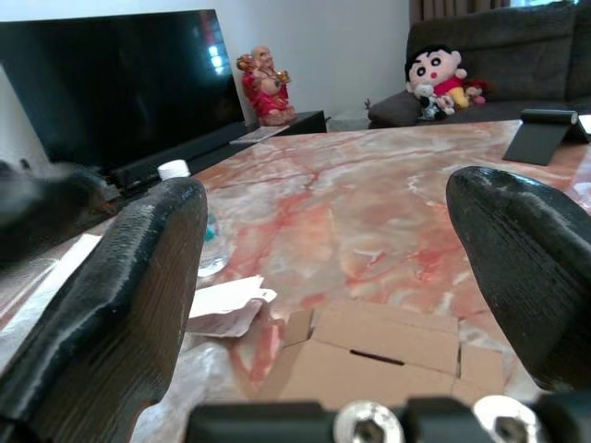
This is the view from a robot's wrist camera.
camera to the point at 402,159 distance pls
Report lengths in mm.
666
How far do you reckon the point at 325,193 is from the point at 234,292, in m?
0.282
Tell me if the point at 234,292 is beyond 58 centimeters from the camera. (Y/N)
N.
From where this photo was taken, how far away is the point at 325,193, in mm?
600
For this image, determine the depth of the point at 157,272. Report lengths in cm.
6.3
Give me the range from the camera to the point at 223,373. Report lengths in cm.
29.4
